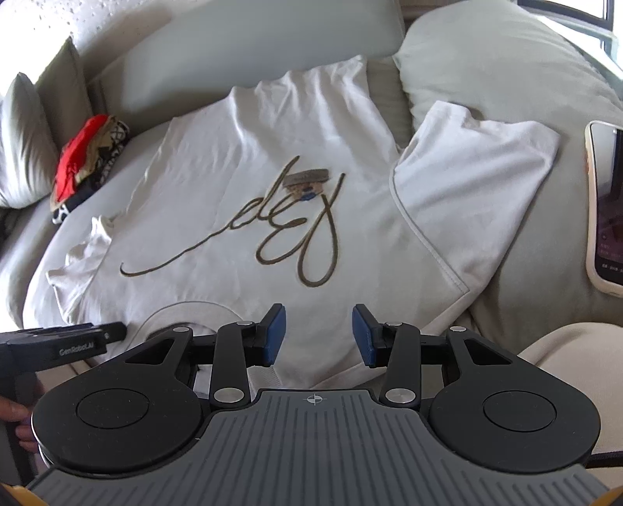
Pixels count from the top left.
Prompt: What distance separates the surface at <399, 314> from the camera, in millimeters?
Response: 182 mm

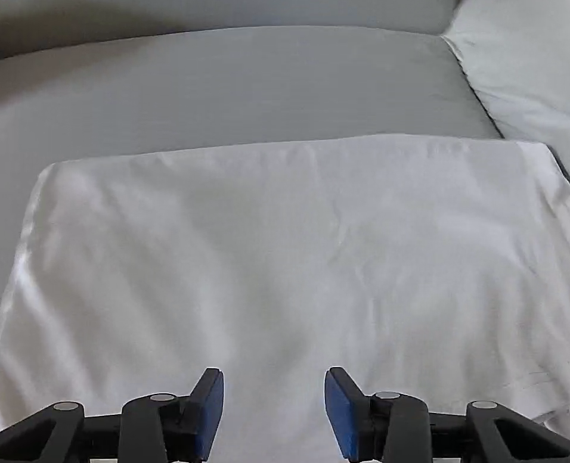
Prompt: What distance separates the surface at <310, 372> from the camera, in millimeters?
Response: 202 mm

